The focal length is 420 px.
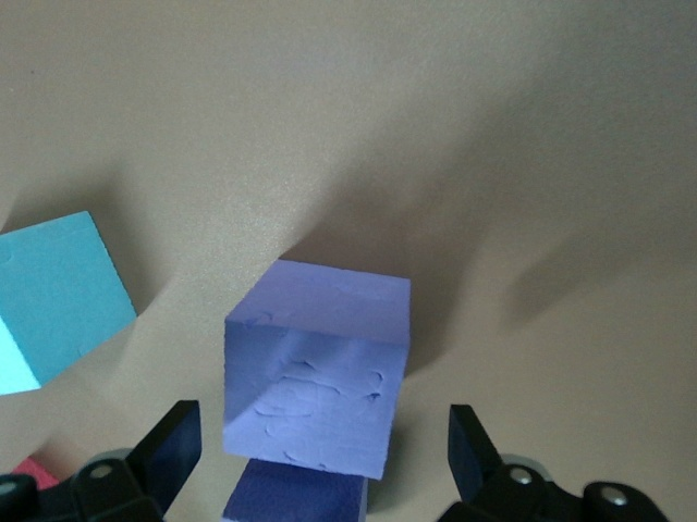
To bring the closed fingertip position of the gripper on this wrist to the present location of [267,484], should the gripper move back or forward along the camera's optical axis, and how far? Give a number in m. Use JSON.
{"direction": "forward", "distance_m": 0.030}

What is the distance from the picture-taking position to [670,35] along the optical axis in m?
0.146

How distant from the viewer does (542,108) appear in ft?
0.523

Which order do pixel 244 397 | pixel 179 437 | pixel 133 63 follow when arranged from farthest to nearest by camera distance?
pixel 133 63
pixel 244 397
pixel 179 437

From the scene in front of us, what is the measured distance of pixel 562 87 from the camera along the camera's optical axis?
15.6 centimetres

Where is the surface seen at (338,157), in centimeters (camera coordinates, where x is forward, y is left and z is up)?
(17.7, 0.6, 4.6)

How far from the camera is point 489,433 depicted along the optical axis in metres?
0.213

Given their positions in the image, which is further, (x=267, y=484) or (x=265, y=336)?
(x=267, y=484)

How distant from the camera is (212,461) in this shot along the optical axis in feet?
0.820

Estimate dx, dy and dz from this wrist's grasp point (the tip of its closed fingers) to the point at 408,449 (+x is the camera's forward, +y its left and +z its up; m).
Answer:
(0.061, -0.041, -0.036)

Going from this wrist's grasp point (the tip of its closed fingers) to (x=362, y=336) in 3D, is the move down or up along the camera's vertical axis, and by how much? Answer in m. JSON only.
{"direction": "up", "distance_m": 0.039}

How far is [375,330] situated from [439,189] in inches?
2.69

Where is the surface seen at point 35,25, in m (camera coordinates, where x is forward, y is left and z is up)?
(0.176, 0.133, 0.101)

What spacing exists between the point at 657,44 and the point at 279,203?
0.154 m

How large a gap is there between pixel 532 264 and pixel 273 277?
0.110 m

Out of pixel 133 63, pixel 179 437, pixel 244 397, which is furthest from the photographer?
pixel 133 63

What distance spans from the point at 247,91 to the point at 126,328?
0.462ft

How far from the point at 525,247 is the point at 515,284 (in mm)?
17

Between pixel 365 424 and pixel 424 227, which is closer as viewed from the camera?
pixel 365 424

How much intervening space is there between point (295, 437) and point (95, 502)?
2.94 inches

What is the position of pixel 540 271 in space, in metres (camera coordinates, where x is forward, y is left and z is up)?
(0.181, -0.081, -0.002)

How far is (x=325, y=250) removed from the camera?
193mm

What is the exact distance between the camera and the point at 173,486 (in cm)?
12.8

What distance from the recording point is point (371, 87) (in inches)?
6.53

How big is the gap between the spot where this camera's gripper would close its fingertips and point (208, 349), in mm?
88

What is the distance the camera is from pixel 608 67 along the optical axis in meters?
0.152

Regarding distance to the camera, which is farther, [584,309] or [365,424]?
[584,309]
